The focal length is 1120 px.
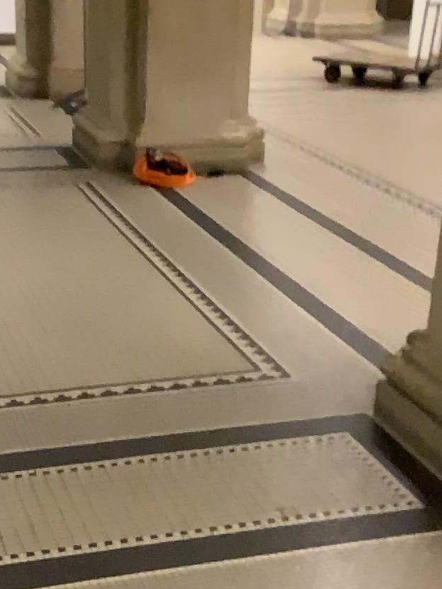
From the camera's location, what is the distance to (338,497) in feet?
9.95

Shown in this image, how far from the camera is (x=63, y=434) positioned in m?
3.34

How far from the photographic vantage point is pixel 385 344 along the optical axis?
167 inches

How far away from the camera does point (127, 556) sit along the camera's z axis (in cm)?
270

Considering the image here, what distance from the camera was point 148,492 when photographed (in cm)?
302

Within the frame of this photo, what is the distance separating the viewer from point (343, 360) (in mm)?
4020

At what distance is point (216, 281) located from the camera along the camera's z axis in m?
4.78

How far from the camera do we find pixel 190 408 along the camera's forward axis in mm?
3545
